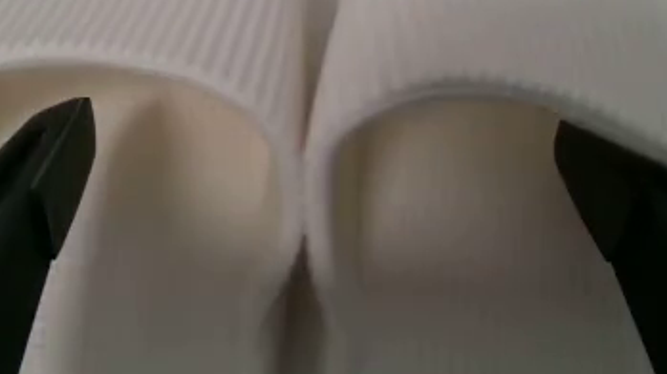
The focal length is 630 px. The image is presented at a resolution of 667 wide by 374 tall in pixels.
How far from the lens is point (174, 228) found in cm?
14.6

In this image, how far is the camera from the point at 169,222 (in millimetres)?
146

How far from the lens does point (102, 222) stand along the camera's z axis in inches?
5.67

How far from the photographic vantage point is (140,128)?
0.479ft

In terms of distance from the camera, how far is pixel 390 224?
14.6 centimetres
